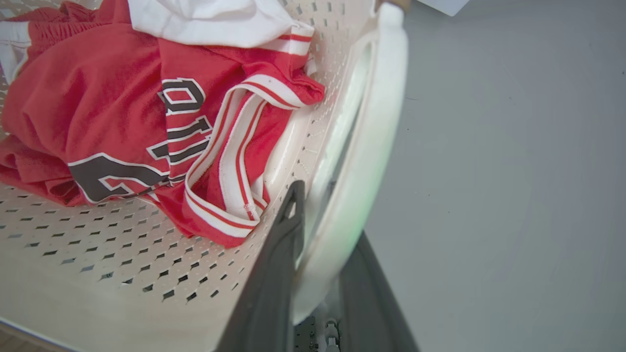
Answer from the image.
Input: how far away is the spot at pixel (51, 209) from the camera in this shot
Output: The spot at pixel (51, 209) appears at a camera distance of 17.2 centimetres.
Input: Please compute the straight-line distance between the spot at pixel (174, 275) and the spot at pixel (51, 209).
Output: In the real scene, the spot at pixel (174, 275) and the spot at pixel (51, 209) are separated by 10.9 centimetres, point to point.
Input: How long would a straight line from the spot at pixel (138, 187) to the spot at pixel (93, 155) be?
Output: The distance separating the spot at pixel (138, 187) and the spot at pixel (93, 155) is roughly 3.5 centimetres.
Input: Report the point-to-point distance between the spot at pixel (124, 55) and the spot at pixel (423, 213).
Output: Measured point to point, the spot at pixel (124, 55) and the spot at pixel (423, 213) are 40.4 centimetres apart.
